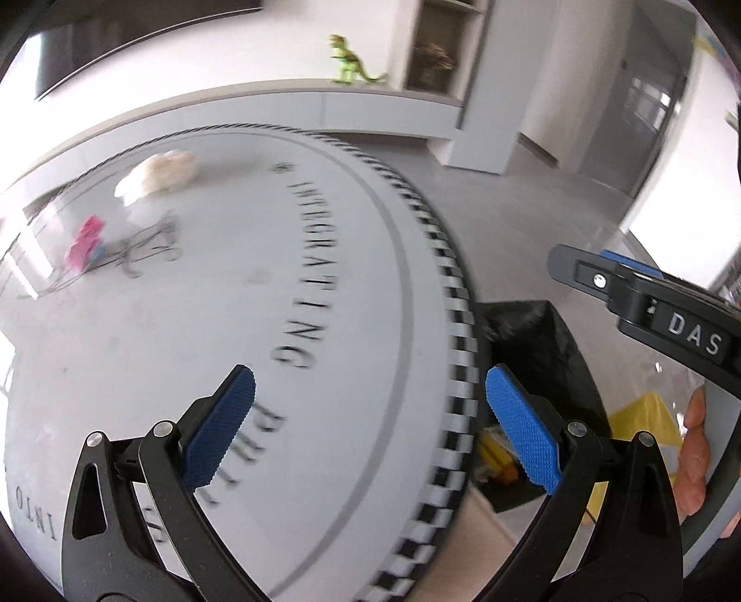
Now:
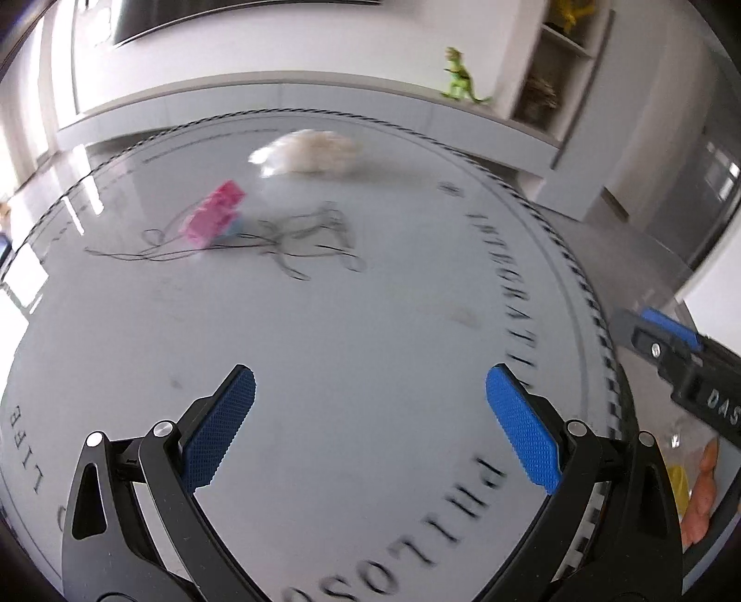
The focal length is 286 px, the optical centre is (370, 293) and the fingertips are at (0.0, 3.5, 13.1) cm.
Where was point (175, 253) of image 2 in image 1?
[67, 282]
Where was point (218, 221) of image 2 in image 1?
[87, 249]
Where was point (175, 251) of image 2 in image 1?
[66, 280]
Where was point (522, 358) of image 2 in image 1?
[314, 302]
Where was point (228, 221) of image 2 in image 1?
[94, 248]
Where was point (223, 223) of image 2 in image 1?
[91, 250]
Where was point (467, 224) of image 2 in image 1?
[288, 194]
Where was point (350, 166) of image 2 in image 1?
[188, 175]
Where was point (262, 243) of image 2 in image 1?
[117, 257]
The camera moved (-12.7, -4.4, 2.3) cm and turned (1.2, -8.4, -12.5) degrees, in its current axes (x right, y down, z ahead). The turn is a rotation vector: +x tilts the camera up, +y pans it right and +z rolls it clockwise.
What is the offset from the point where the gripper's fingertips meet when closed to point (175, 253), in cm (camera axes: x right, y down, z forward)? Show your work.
In image 1: (67, 282)
Lens distortion: too large to triangulate
Estimated depth ≈ 20.0 cm
Right of the camera ≈ -16.5 cm
Down from the camera ≈ -3.3 cm
From the fingertips = (right, down, depth) - fingertips = (-16.5, -3.3, 20.0) - (0.0, 3.5, 13.1) = (-16.5, -6.8, 6.9) cm
Would the fingertips close on that exact spot? no
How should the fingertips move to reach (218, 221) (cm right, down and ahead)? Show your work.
In image 1: (87, 249)
Lens distortion: too large to triangulate
Estimated depth ≈ 20.0 cm
Right of the camera ≈ -12.2 cm
Down from the camera ≈ -5.8 cm
From the fingertips = (right, down, depth) - fingertips = (-12.2, -5.8, 20.0) - (0.0, 3.5, 13.1) = (-12.2, -9.3, 6.9) cm
Would the fingertips close on that exact spot? no
